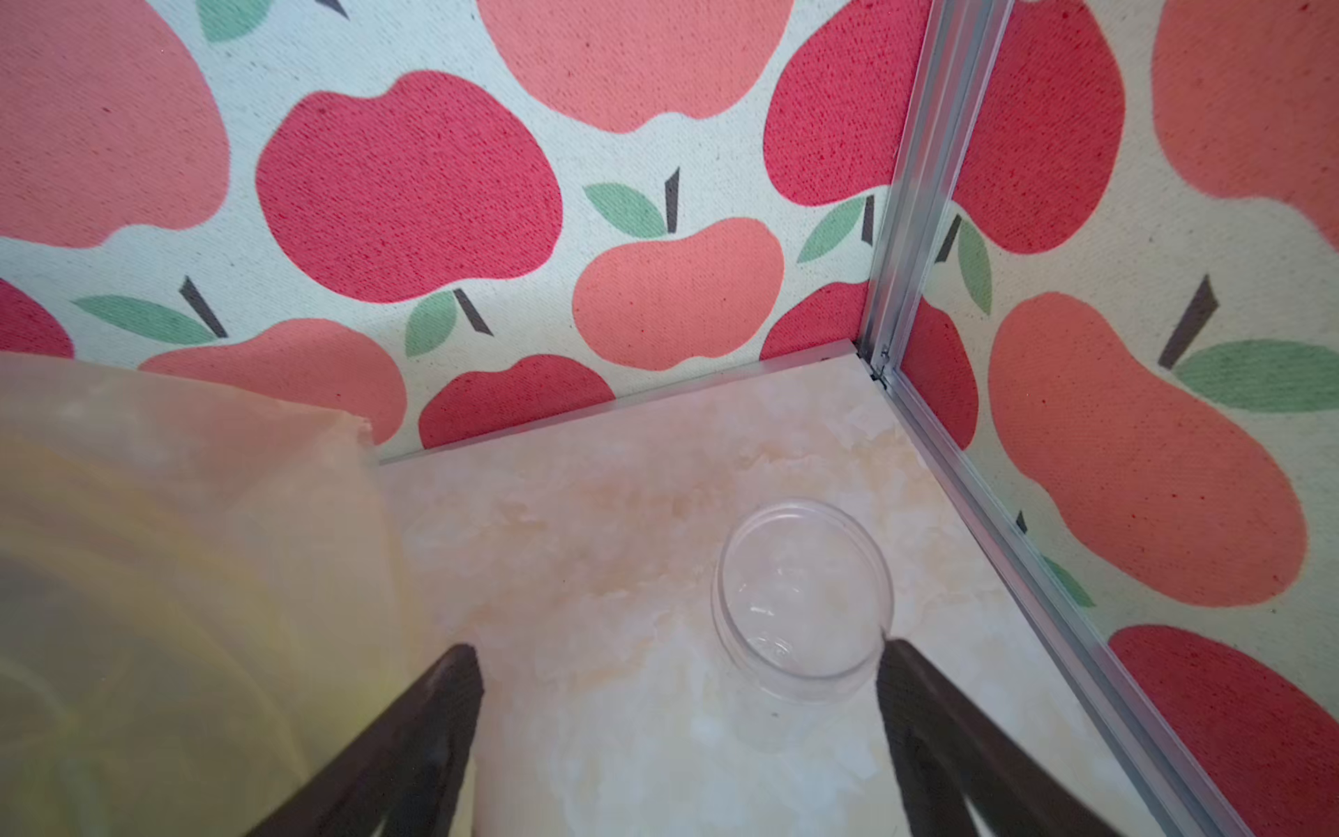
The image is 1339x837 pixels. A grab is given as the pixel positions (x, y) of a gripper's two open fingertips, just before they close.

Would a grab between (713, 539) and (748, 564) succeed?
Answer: Yes

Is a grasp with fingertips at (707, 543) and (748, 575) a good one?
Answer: Yes

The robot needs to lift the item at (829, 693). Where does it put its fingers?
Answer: [[708, 552], [749, 568]]

